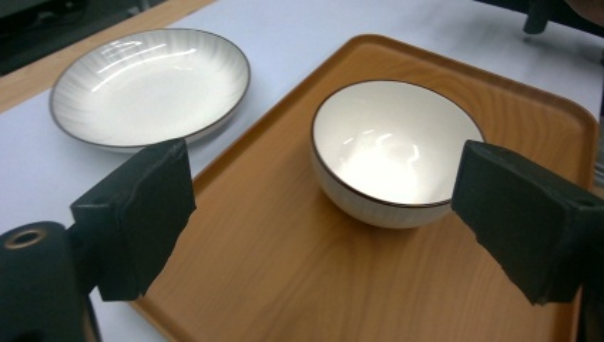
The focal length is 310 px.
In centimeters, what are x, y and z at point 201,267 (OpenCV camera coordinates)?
(-7.0, 6.6, 21.4)

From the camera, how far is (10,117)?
0.995 feet

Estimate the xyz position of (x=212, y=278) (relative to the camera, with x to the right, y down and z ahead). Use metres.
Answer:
(-0.060, 0.073, 0.209)

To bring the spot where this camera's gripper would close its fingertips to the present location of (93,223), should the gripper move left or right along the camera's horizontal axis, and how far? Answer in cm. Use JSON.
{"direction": "left", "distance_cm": 4.6}

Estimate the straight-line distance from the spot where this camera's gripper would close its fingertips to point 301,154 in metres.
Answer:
0.170

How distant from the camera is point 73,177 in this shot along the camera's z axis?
26.0cm

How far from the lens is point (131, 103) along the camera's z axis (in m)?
0.312

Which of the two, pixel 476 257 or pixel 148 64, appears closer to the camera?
pixel 476 257

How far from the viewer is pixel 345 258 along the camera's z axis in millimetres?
219

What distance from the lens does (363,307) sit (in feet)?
0.654

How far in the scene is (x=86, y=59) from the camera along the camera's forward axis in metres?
0.315

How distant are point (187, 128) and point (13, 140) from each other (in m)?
0.159

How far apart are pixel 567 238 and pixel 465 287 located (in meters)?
0.170

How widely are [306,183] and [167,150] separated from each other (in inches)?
7.16

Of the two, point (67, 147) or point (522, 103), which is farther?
point (522, 103)

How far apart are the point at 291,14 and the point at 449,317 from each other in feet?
1.364

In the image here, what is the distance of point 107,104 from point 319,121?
0.226 meters

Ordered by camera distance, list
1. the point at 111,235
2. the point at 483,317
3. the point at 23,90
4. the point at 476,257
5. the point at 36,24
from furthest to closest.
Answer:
the point at 36,24
the point at 23,90
the point at 476,257
the point at 483,317
the point at 111,235

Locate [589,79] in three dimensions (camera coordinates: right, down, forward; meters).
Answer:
(0.334, -0.107, 0.357)

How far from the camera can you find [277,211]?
9.50 inches

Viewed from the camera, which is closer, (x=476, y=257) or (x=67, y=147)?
(x=476, y=257)

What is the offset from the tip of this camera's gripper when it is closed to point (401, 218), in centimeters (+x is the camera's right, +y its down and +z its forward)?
(5.3, 3.3, 7.4)

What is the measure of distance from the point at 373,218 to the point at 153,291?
5.96 inches

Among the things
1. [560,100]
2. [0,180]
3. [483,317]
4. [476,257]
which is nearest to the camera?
[483,317]

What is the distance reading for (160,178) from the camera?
0.075 metres

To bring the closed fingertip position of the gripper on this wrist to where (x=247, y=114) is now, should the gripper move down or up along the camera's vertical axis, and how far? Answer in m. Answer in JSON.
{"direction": "up", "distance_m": 0.052}

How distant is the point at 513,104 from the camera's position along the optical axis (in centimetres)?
32.5
